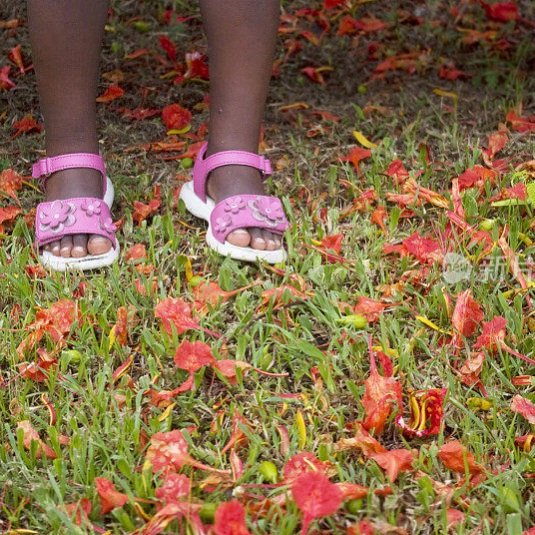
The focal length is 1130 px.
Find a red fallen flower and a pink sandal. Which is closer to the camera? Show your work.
Red fallen flower: pixel (379, 396), depth ≈ 83.4 cm
Pink sandal: pixel (235, 207), depth ≈ 100.1 cm
Comparison: 83.4 < 100.1
Closer: red fallen flower
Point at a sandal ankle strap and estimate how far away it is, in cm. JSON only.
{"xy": [225, 161], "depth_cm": 103.2}
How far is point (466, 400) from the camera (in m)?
0.862
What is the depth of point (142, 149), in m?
1.191
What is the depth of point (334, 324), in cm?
91.5
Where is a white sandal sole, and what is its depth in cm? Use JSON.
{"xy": [225, 247], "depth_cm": 99.5}
